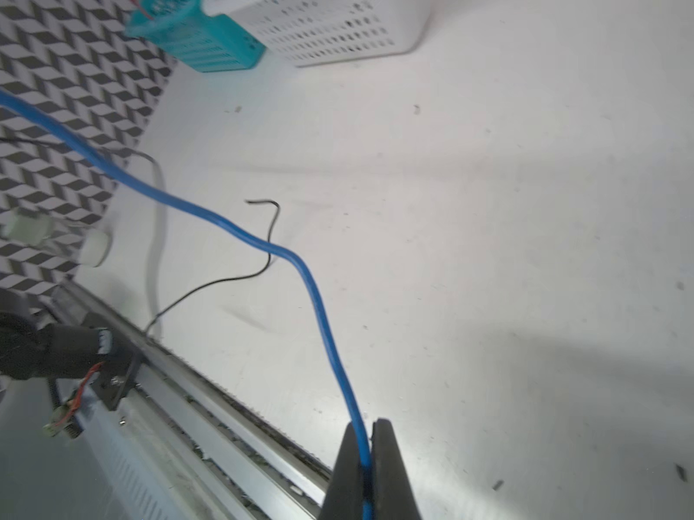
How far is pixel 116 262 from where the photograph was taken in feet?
1.853

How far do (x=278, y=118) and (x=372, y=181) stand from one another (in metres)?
0.227

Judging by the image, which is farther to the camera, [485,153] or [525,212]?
[485,153]

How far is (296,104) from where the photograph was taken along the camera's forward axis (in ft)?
1.332

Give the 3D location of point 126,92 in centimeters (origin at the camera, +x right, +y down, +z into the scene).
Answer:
(-49.0, -34.6, 66.0)

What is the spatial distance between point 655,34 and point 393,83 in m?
0.193

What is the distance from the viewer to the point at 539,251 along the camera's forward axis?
0.178 metres

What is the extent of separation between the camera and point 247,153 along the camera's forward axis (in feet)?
1.444

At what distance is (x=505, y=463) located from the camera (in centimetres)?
15.2

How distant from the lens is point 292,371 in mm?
261

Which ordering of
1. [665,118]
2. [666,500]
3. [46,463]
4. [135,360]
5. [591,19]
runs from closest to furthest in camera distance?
[666,500] < [665,118] < [591,19] < [135,360] < [46,463]

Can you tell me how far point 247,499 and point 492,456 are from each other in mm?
209

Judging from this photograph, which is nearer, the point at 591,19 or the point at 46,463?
the point at 591,19

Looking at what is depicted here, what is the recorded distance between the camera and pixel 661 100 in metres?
0.169

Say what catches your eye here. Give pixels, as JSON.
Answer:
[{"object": "blue cable", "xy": [312, 288]}]

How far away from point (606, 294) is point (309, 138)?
1.052ft

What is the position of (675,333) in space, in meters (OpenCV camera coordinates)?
(0.156, 0.033, 0.133)

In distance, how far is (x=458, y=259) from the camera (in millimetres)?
204
